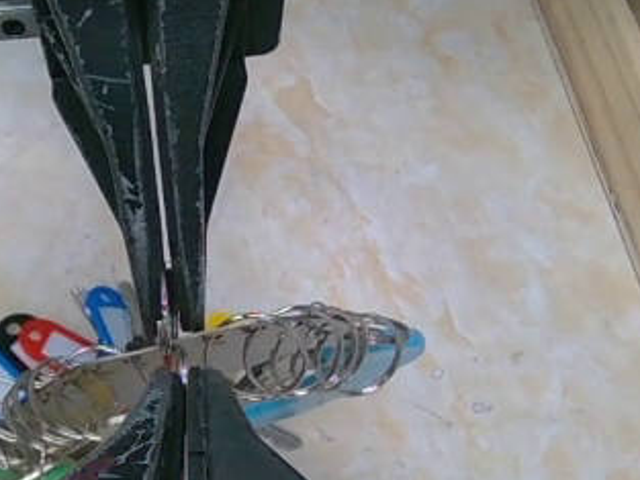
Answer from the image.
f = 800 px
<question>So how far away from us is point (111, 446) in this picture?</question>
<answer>Approx. 10.0 cm</answer>
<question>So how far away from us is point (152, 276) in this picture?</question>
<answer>Approx. 16.2 cm</answer>
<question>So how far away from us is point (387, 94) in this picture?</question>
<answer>Approx. 47.8 cm</answer>
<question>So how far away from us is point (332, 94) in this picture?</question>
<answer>Approx. 46.2 cm</answer>
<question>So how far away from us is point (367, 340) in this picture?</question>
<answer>Approx. 18.9 cm</answer>
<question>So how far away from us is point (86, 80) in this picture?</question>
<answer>Approx. 15.0 cm</answer>
